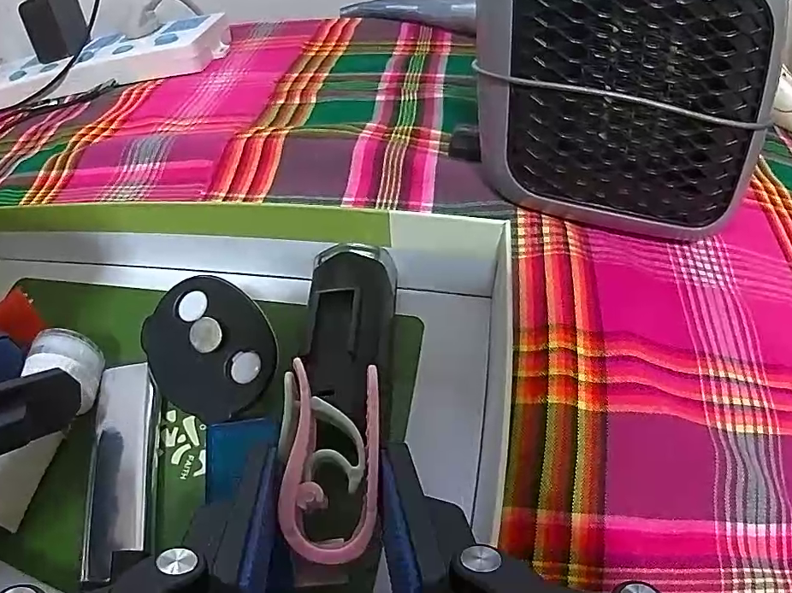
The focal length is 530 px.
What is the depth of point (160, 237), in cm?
19.3
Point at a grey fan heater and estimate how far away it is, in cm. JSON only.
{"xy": [631, 22], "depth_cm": 12.4}
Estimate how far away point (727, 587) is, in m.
0.101
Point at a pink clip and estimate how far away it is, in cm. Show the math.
Pixel: (298, 496)
Edge pixels: (287, 459), (377, 468)
Apparent size = √((377 − 287)² + (468 − 459)²) = 90 px
Actual size ≈ 1.9 cm
Depth = focal length × actual size / apparent size = 530 × 1.9 / 90 = 11.2 cm
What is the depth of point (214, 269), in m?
0.199
